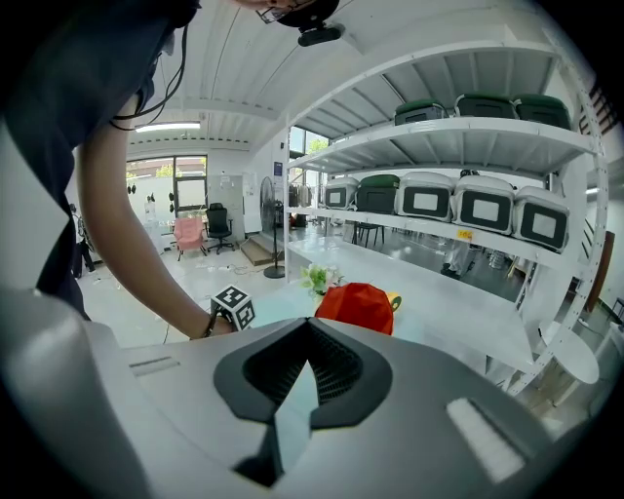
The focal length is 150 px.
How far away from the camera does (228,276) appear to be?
6.893 ft

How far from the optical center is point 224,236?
302.0 cm

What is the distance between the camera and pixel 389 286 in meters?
0.782

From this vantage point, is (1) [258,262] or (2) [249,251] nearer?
(1) [258,262]

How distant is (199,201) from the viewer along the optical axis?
3.356 meters

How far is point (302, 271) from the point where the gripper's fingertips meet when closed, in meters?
0.477

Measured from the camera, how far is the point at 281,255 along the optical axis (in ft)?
8.765

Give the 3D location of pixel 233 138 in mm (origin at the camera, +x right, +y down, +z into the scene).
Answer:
(-2139, -2892, 3177)

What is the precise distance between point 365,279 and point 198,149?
4799 mm

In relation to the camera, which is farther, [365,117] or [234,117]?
[234,117]

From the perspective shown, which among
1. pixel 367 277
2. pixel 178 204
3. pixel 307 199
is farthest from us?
pixel 307 199

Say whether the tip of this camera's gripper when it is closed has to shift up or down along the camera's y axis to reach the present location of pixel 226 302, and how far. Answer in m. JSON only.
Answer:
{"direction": "down", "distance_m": 0.067}

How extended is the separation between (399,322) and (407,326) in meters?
0.038

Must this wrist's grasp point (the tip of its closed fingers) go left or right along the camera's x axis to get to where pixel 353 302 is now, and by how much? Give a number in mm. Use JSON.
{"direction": "right", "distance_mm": 110}

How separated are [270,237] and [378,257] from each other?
293.4cm

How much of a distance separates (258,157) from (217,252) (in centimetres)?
293.3

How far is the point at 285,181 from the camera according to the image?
134.9 centimetres

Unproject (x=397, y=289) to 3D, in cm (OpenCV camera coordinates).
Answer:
(47.8, 25.1, 74.2)

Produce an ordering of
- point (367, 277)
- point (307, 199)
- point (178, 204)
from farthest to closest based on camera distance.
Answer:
point (307, 199) > point (178, 204) > point (367, 277)

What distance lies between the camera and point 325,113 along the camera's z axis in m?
0.977

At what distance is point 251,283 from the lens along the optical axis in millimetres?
1968

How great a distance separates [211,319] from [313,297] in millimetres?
410

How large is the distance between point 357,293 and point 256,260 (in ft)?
7.819

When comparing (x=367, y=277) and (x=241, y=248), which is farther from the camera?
(x=241, y=248)

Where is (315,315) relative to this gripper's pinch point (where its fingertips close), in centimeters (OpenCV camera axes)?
(1.4, 10.5, 20.7)

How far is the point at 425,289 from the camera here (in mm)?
724

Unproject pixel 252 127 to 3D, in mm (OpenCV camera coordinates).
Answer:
(-1398, -2740, 2710)
